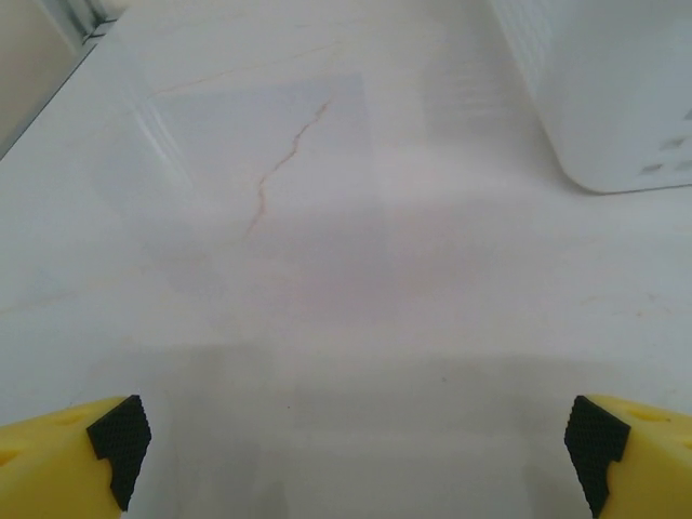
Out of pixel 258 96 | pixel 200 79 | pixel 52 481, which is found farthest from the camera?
pixel 200 79

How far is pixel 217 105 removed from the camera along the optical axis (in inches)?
9.95

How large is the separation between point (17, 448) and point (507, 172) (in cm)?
17.7

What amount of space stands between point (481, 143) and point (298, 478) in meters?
0.154

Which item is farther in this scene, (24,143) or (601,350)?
(24,143)

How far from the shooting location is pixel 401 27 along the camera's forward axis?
0.270 metres

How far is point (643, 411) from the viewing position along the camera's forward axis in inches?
3.16

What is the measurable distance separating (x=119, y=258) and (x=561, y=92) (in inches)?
7.36

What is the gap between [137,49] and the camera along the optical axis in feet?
1.071

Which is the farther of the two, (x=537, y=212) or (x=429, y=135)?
(x=429, y=135)

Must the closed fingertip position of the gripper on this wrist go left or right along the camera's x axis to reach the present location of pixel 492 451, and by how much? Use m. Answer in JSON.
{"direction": "right", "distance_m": 0.039}

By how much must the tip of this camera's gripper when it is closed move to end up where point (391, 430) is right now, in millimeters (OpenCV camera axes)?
(12, 16, 31)

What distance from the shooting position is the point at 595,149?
141mm

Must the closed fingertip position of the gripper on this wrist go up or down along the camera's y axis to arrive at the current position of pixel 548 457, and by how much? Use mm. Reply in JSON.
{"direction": "down", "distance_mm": 19}

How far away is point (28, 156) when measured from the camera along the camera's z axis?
10.15 inches

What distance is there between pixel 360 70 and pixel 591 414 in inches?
8.64

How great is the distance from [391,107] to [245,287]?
0.122 meters

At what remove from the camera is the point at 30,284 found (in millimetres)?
189

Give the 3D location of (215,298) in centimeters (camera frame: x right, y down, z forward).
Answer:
(-5.1, 1.6, 16.5)

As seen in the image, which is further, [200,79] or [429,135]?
[200,79]

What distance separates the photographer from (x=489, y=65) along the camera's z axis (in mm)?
227

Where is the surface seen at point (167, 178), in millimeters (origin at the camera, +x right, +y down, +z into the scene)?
(-92, -41, 218)

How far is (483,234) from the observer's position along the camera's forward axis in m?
0.161

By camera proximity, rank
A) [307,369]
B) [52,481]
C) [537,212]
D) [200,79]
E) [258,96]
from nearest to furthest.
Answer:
[52,481] → [307,369] → [537,212] → [258,96] → [200,79]

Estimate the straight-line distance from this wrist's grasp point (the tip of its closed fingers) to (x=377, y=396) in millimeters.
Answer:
39

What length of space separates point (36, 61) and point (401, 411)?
46.0 cm

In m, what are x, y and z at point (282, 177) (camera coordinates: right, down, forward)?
(-0.030, -0.038, 0.201)
